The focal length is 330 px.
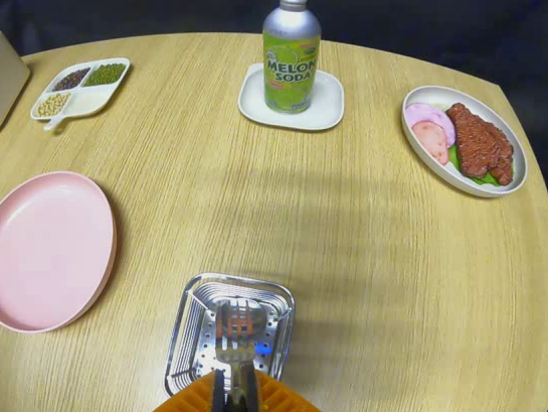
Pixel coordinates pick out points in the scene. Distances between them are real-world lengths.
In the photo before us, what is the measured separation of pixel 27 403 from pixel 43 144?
39.1 centimetres

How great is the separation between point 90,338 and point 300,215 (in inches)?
10.09

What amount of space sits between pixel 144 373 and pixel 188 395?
186 millimetres

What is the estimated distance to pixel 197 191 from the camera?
348mm

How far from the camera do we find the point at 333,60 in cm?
48.2

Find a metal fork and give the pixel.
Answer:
(236, 328)

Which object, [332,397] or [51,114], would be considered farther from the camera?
[51,114]

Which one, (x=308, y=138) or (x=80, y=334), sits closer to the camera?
(x=80, y=334)

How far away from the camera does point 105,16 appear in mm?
562

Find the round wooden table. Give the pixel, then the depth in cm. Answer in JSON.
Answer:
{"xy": [389, 292], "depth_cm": 30.0}

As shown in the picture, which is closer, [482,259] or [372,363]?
[372,363]

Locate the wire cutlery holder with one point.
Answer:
(192, 341)

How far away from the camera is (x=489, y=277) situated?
0.310m

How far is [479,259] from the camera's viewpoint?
1.054ft

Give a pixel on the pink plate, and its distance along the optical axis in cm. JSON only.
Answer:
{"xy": [45, 250], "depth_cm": 29.7}

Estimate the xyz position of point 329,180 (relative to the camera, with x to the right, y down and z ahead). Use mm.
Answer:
(62, -33, 362)

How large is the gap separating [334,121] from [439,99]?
185 mm

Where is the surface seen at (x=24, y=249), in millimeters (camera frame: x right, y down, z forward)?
(-283, 48, 295)

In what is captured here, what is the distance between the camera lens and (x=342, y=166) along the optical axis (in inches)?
14.69

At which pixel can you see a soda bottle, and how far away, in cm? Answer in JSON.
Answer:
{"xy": [291, 50], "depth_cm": 30.3}

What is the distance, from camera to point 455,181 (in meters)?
0.347

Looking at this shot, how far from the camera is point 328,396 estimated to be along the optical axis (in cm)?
24.5
